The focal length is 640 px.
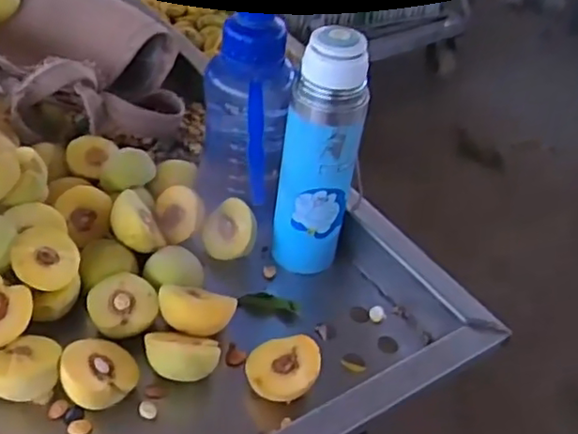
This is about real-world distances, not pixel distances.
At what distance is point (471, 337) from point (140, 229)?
0.315 metres

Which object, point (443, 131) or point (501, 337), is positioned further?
point (443, 131)

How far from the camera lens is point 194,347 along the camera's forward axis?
1.734 ft

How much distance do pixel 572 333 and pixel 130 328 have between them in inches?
43.54

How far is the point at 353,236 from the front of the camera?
26.07 inches

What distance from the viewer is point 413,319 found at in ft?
2.006

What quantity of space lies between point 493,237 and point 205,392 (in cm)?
95.6

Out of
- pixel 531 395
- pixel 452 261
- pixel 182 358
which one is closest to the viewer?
pixel 182 358

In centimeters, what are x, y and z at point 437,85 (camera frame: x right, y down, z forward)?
(42.0, -37.3, 183.5)

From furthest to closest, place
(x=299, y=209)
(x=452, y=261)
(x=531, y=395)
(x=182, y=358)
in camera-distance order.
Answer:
1. (x=452, y=261)
2. (x=531, y=395)
3. (x=299, y=209)
4. (x=182, y=358)

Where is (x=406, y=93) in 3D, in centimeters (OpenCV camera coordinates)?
(34.8, -36.5, 191.7)

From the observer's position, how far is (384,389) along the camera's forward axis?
1.631 ft

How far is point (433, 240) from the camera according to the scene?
1513mm

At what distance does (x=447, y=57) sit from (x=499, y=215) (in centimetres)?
66.1

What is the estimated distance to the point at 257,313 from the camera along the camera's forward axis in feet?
2.013

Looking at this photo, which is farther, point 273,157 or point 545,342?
point 545,342

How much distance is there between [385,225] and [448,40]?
1364mm

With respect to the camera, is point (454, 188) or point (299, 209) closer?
point (299, 209)

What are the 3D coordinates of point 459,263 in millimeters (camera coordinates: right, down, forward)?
(371, 101, 1418)

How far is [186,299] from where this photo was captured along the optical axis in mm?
557

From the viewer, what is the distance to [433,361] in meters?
0.526

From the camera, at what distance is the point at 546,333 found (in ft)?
4.773

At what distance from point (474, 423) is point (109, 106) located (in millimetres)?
833
